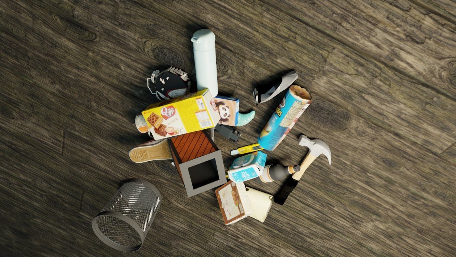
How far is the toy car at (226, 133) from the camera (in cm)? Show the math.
Edges: (214, 127), (239, 136)
Actual span ≈ 9.4 cm
Span in the image = √((239 - 214)² + (136 - 127)²) = 27 px
Focal length ≈ 330 px
Distance = focal length × actual span / span in the image = 330 × 9.4 / 27 = 114.9 cm
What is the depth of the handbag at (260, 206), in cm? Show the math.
Edges: (245, 192), (272, 201)
Actual span ≈ 10.8 cm
Span in the image = √((272 - 245)² + (201 - 192)²) = 28 px
Distance = focal length × actual span / span in the image = 330 × 10.8 / 28 = 127.3 cm
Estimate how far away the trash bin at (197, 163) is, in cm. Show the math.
Edges: (188, 133), (209, 189)
Actual span ≈ 20.8 cm
Span in the image = √((209 - 188)² + (189 - 133)²) = 60 px
Distance = focal length × actual span / span in the image = 330 × 20.8 / 60 = 114.4 cm
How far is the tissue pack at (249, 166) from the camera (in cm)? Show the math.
Edges: (227, 173), (266, 160)
Actual span ≈ 14.7 cm
Span in the image = √((266 - 227)² + (173 - 160)²) = 41 px
Distance = focal length × actual span / span in the image = 330 × 14.7 / 41 = 118.3 cm
